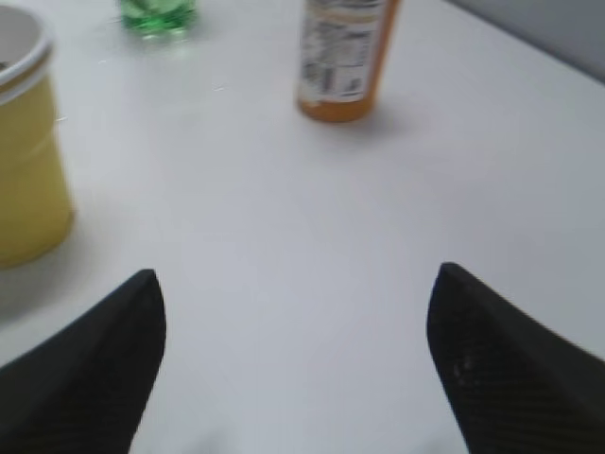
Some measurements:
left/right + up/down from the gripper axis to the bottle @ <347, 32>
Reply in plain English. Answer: To aim the arm at the bottle @ <347, 32>, jog it 30 mm right and 56 mm up.
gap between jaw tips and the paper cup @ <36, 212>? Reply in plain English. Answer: Measured from the fingertips, the paper cup @ <36, 212> is 138 mm away.
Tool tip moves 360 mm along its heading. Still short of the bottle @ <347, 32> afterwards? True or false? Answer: False
